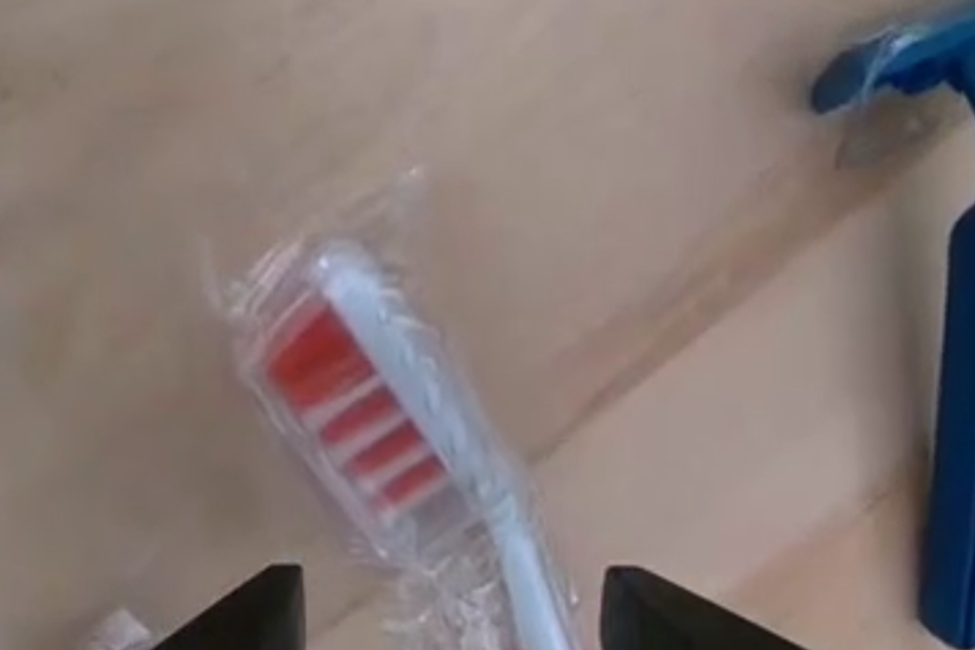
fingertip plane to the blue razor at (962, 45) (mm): 32
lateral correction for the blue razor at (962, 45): right
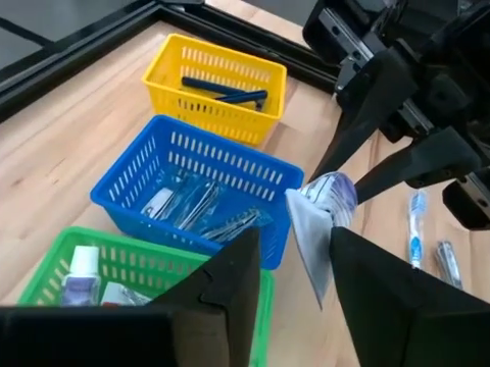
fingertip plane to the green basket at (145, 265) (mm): 108
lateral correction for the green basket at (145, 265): left
